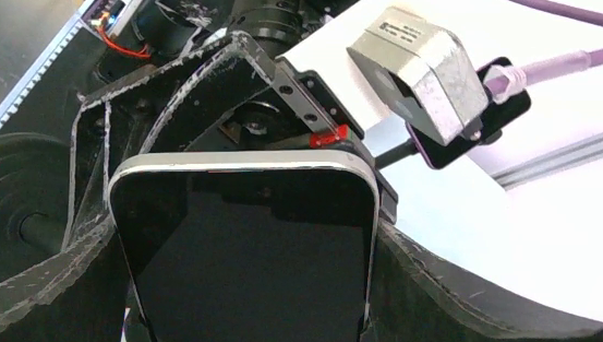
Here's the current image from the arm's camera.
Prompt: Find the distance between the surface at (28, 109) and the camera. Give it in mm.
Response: 408 millimetres

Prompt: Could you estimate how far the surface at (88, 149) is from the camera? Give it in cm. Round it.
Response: 20 centimetres

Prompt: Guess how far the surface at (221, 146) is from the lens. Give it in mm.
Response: 228 millimetres

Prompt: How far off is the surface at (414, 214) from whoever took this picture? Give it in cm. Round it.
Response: 78 centimetres

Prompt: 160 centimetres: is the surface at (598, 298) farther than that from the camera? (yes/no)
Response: no

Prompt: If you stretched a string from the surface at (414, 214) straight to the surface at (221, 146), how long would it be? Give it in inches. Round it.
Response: 24 inches

